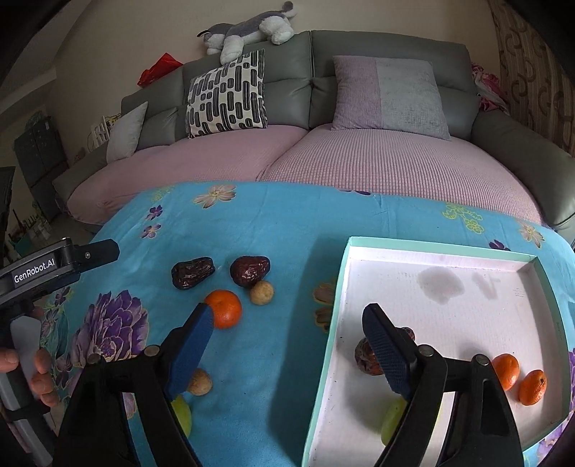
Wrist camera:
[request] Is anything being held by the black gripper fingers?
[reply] Nothing is clearly being held, though the fingers are close to some green items.
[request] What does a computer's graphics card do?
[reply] It processes and produces the images that are shown on the screen.
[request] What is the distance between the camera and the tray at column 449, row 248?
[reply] 194 mm
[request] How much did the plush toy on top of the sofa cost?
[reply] Can't tell from the photo.
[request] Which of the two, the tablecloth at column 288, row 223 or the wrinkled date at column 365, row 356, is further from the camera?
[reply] the tablecloth
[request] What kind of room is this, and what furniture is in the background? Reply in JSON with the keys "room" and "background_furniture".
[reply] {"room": "living room", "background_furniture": "sofa"}
